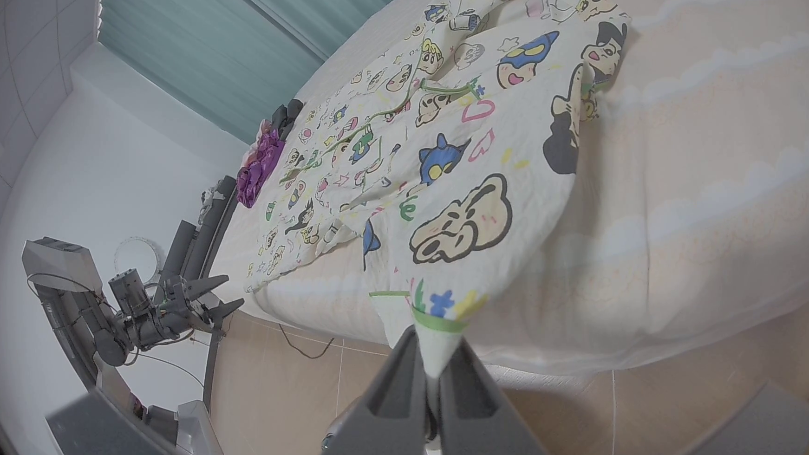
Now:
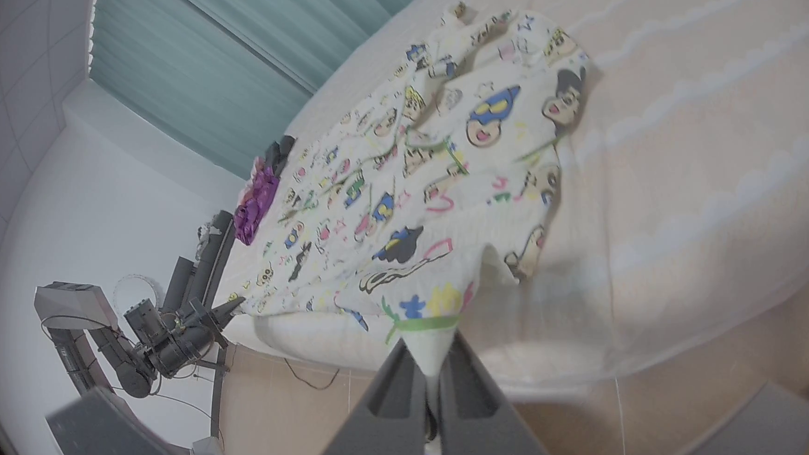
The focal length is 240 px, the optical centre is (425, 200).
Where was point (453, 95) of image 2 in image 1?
[474, 50]
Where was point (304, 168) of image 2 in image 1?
[310, 129]
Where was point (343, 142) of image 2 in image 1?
[352, 101]
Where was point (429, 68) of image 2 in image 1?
[449, 21]
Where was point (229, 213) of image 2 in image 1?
[233, 178]
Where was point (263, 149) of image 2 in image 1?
[270, 113]
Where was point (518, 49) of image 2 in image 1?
[548, 6]
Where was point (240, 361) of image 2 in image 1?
[237, 326]
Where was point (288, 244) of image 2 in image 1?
[290, 204]
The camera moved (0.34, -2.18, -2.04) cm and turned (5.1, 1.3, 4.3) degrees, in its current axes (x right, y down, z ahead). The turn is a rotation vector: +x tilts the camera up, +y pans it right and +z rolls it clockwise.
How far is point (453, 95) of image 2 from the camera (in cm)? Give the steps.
Same point in image 1: (474, 50)
Lens distortion: too large to triangulate
Depth by eye ~ 25.8 cm
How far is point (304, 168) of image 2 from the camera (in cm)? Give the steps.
Same point in image 1: (310, 129)
Lens distortion: too large to triangulate
Depth by eye ~ 55.8 cm
